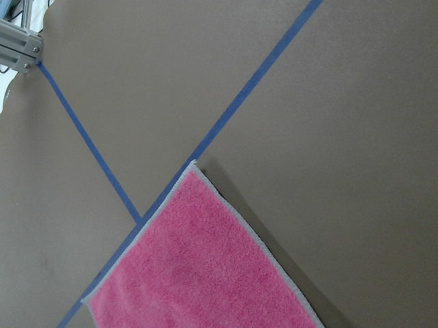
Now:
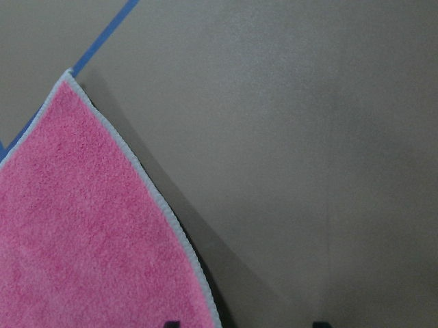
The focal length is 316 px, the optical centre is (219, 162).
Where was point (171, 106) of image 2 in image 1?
[288, 200]
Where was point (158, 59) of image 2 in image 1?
[271, 157]
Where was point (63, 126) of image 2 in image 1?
[193, 206]
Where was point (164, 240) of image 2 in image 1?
[296, 313]
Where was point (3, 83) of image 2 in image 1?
[131, 160]
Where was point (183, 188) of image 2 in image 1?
[306, 272]
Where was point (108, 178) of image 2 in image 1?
[240, 256]
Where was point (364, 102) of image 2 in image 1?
out of view
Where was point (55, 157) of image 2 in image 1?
[190, 232]
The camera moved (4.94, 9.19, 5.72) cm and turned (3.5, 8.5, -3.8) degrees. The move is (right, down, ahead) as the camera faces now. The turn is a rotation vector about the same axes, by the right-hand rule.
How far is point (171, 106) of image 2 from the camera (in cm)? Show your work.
Same point in image 1: (288, 200)
Lens distortion: small
Without the rotation = (288, 200) rotated by (-3.5, -8.5, 3.8) degrees = (237, 222)
Shift in y = 222 − 106 = 116 px
Pixels from centre = 222 − 162 = 60 px
Depth = (focal length × move down − pixels from centre × move ahead) ÷ shift = (316 × 9.19 − 60 × 5.72) ÷ 116 = (2904.04 − 343.2) ÷ 116 = 2560.84 ÷ 116 = 22.1 cm
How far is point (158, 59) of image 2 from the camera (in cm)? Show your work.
Same point in image 1: (271, 157)
Lens distortion: small
Without the rotation = (271, 157) rotated by (-3.5, -8.5, 3.8) degrees = (223, 178)
Shift in y = 178 − 59 = 119 px
Pixels from centre = 178 − 162 = 16 px
Depth = (focal length × move down − pixels from centre × move ahead) ÷ shift = (316 × 9.19 − 16 × 5.72) ÷ 119 = (2904.04 − 91.52) ÷ 119 = 2812.52 ÷ 119 = 23.6 cm
